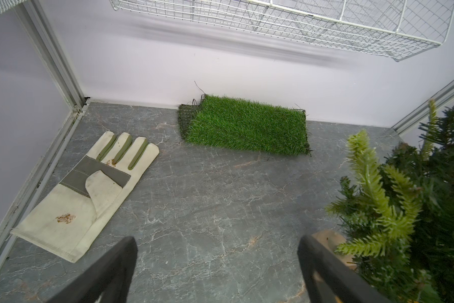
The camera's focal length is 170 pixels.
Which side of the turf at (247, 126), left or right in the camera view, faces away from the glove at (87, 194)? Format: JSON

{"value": "right"}

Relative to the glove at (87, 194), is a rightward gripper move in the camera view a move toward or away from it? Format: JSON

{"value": "away from"}

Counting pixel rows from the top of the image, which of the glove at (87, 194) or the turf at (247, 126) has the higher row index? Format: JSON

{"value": "the glove"}

